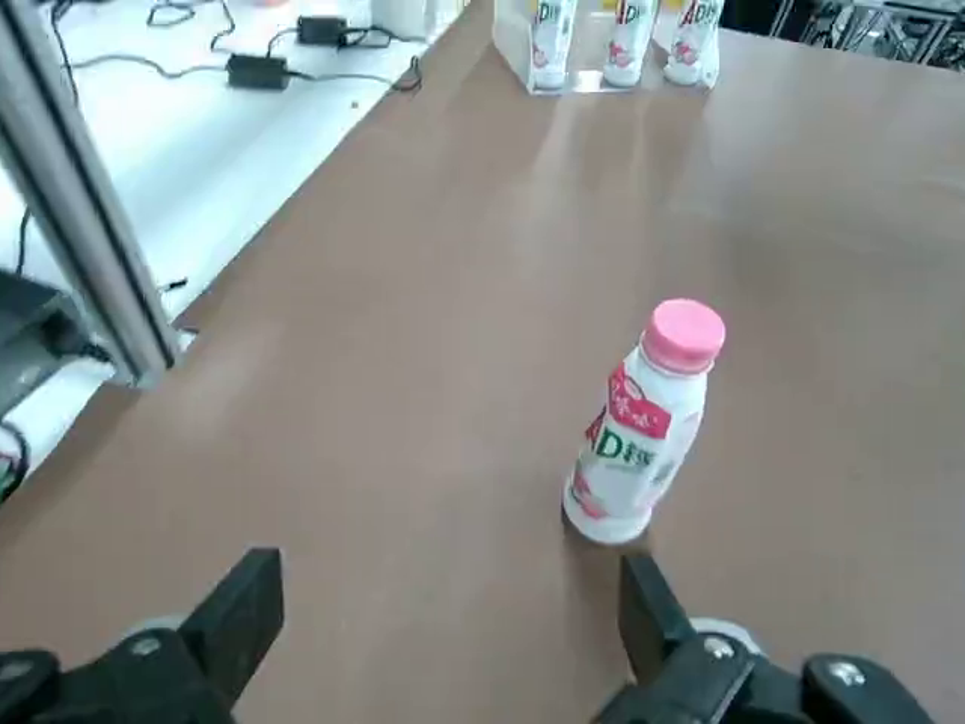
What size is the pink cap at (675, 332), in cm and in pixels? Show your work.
True size: about 3.9 cm
Opposite edges: (649, 319), (717, 353)
Apparent size = sqrt((717 - 649)^2 + (353 - 319)^2) = 76 px
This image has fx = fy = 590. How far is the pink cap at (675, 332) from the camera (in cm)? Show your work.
Depth = focal length * true size / apparent size = 590 * 3.9 / 76 = 30.3 cm
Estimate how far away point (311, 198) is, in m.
0.699
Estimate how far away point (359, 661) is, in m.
0.370
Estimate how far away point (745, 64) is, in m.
1.123
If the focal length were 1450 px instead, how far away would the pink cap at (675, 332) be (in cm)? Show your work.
Depth = focal length * true size / apparent size = 1450 * 3.9 / 76 = 74.4 cm
